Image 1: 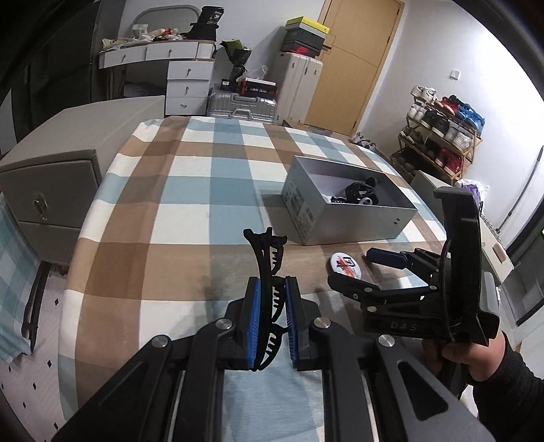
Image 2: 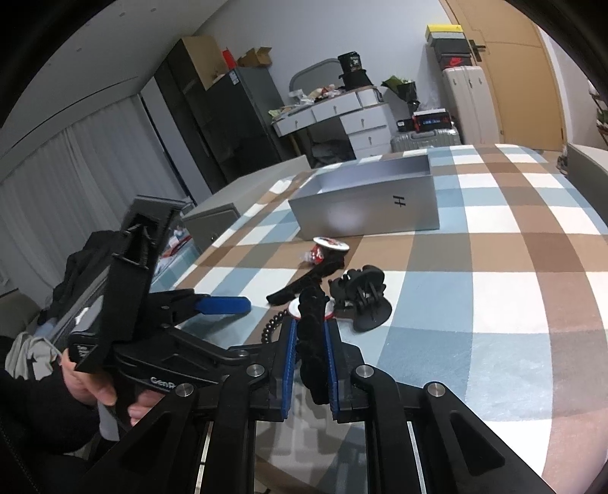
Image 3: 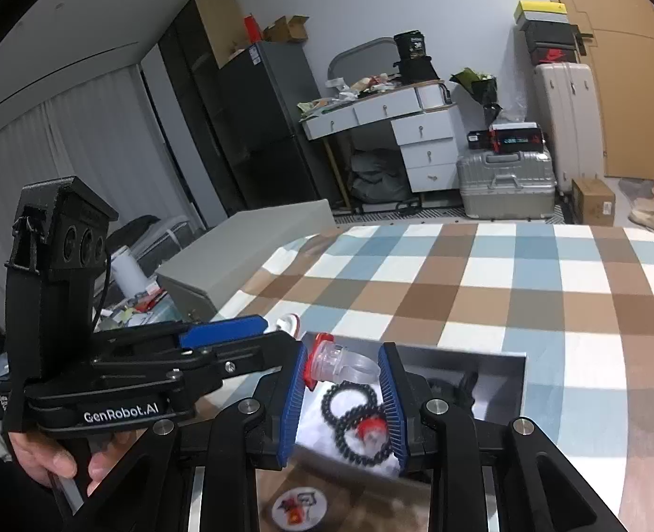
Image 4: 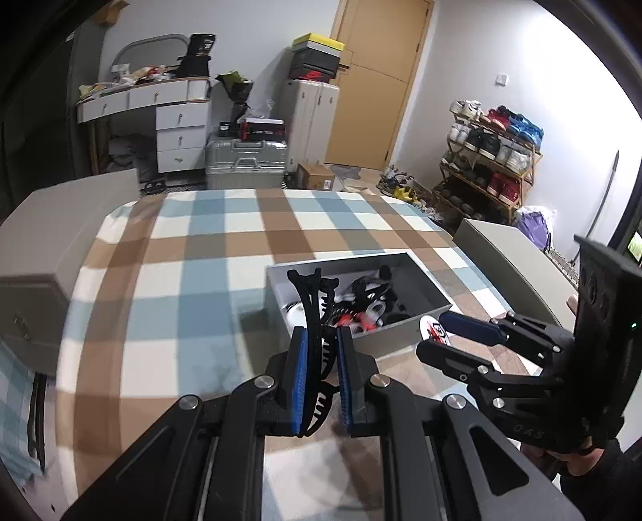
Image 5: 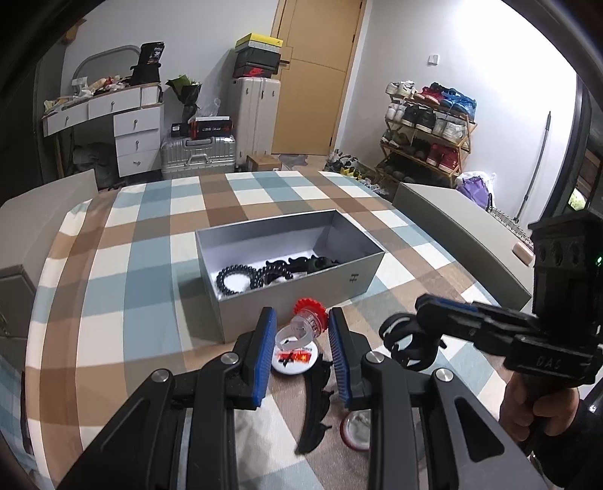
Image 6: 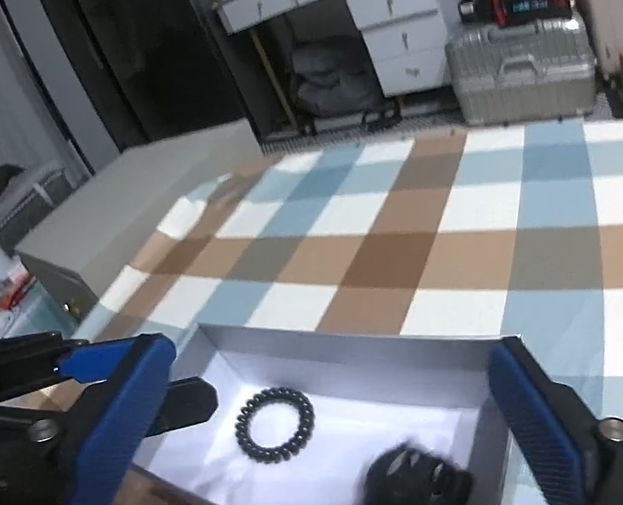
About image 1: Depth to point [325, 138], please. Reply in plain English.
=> Roughly 56.3 centimetres.
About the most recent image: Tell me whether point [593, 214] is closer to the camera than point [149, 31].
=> yes
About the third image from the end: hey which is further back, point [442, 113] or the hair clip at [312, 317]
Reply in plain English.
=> Point [442, 113], I'd say.
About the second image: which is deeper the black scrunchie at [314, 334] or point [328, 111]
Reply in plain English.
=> Point [328, 111] is the more distant one.
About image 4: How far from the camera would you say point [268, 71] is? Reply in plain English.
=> Its depth is about 140.3 centimetres.
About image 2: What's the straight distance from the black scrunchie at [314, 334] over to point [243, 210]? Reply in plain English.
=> Estimated: 53.8 centimetres.
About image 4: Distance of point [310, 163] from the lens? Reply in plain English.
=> It's about 159.4 centimetres away.
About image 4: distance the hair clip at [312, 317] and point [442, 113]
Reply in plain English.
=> I get 232.8 centimetres.
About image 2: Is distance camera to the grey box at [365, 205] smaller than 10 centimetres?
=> no
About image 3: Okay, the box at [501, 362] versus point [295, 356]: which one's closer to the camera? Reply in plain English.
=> point [295, 356]
